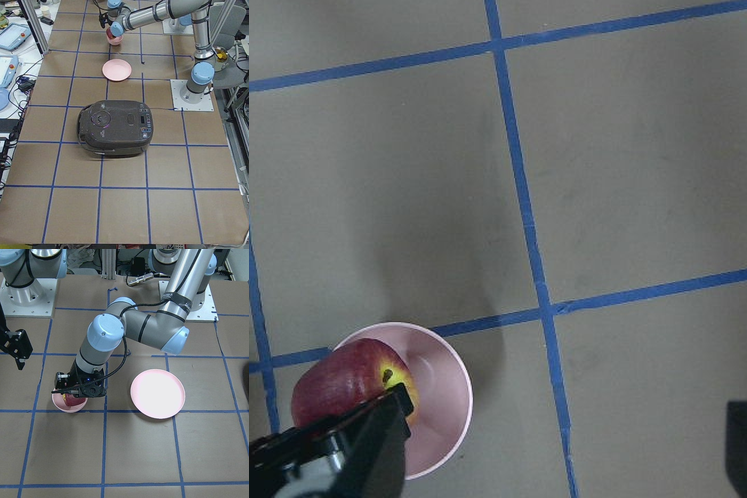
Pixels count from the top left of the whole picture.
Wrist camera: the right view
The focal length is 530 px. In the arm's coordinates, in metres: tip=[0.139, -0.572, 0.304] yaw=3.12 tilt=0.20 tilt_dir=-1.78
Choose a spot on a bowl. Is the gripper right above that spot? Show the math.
Bowl: pixel (445, 408)
Going straight down, the gripper lands at: (527, 325)
Error right in the image ~ -0.071 m
Error up in the image ~ -0.067 m
Image right, in the arm's axes = (cos(yaw), sin(yaw)) = (cos(3.12), sin(3.12)) = (-1.000, 0.022)
Image up, in the arm's axes = (-sin(yaw), cos(yaw)) = (-0.022, -1.000)
Move = error right * image right + error up * image up = -0.071 * (-1.000, 0.022) + (-0.067) * (-0.022, -1.000) = (0.072, 0.065) m
Target = tip + move = (0.139, -0.572) + (0.072, 0.065) = (0.211, -0.507) m
Distance to move = sqrt(0.072**2 + 0.065**2) = 0.097 m
Lined up (within 0.02 m)? 0.097 >= 0.02, so no
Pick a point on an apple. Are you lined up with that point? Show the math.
Apple: pixel (343, 384)
Going straight down, the gripper lands at: (527, 325)
Error right in the image ~ -0.126 m
Error up in the image ~ -0.026 m
Image right, in the arm's axes = (cos(yaw), sin(yaw)) = (cos(3.12), sin(3.12)) = (-1.000, 0.022)
Image up, in the arm's axes = (-sin(yaw), cos(yaw)) = (-0.022, -1.000)
Move = error right * image right + error up * image up = -0.126 * (-1.000, 0.022) + (-0.026) * (-0.022, -1.000) = (0.127, 0.023) m
Target = tip + move = (0.139, -0.572) + (0.127, 0.023) = (0.266, -0.549) m
Distance to move = sqrt(0.127**2 + 0.023**2) = 0.129 m
Lined up (within 0.02 m)? 0.129 >= 0.02, so no
